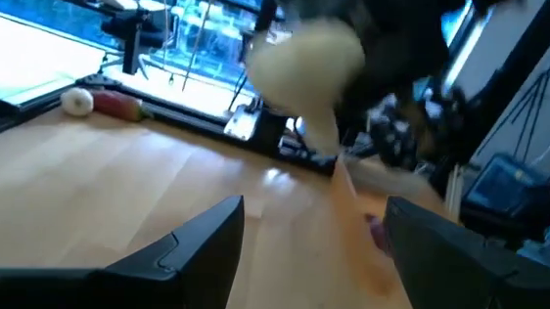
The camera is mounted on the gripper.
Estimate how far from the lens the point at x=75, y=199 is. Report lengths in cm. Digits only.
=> 38.1
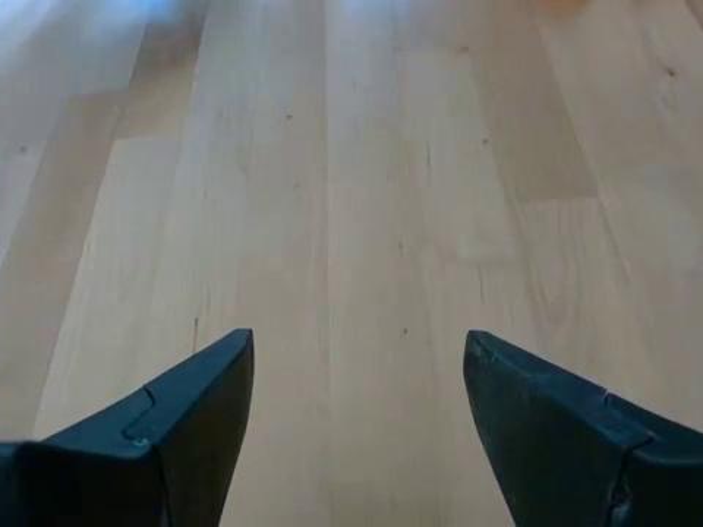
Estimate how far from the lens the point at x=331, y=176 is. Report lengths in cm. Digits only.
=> 27.1
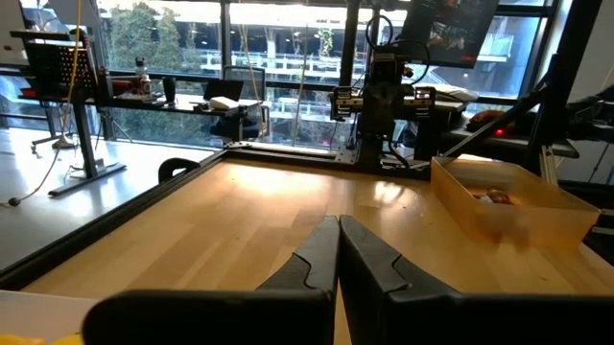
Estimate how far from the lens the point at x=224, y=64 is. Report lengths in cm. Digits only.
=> 338.2
